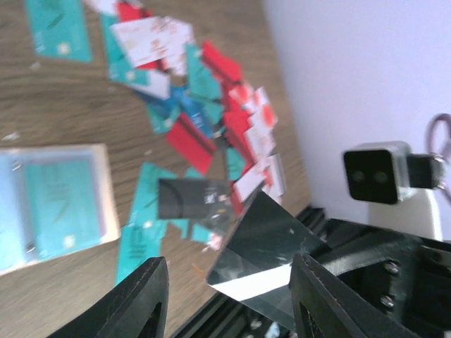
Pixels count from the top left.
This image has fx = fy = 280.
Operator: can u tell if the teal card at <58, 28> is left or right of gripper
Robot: Left.
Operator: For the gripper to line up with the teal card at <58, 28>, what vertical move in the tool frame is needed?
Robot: Up 9cm.
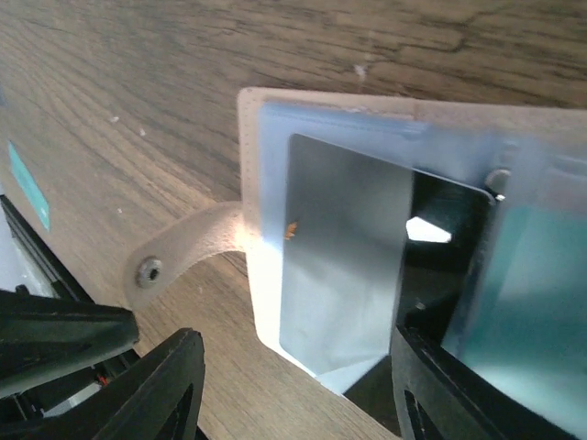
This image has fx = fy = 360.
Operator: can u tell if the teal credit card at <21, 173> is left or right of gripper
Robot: Left.
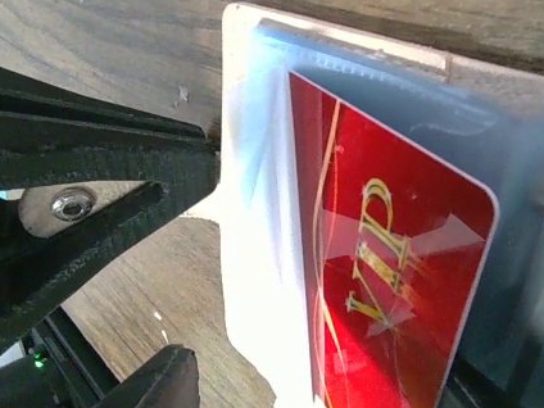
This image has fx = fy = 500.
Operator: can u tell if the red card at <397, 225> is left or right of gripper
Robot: Right.
